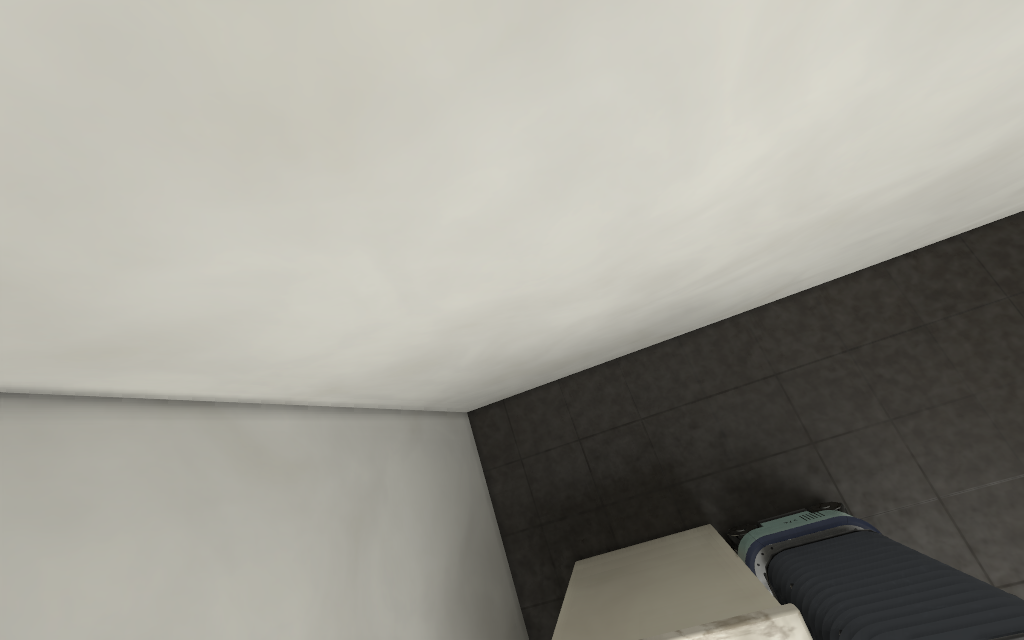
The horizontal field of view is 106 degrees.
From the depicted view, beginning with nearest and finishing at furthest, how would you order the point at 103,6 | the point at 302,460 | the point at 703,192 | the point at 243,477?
the point at 103,6, the point at 703,192, the point at 243,477, the point at 302,460

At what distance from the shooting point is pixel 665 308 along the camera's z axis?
1.226 meters

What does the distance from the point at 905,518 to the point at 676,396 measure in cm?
89.1

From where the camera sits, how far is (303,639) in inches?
29.43

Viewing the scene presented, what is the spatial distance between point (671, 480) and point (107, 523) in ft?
5.775

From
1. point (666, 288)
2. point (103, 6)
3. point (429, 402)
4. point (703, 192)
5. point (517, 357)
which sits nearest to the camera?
point (103, 6)

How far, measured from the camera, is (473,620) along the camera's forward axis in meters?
1.336

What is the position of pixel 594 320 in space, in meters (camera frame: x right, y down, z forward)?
(0.230, 0.001, 1.089)

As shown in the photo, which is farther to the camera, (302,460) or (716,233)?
(302,460)

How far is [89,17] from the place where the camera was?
0.201 metres

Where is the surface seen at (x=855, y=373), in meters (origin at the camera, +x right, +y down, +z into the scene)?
(1.427, 0.222, 1.622)

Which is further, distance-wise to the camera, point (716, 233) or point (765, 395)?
point (765, 395)

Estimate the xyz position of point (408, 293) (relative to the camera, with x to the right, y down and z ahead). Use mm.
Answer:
(-157, -40, 592)

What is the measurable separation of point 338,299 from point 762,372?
179.5cm

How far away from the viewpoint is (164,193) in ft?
1.008

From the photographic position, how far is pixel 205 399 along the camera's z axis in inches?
28.88

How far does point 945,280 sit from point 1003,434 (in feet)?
2.014

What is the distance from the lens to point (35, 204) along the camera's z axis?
0.283 meters

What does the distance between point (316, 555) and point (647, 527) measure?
136.6 cm

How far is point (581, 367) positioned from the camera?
181.4 centimetres

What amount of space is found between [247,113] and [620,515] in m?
1.884

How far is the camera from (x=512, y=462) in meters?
1.894

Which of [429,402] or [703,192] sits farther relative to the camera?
[429,402]
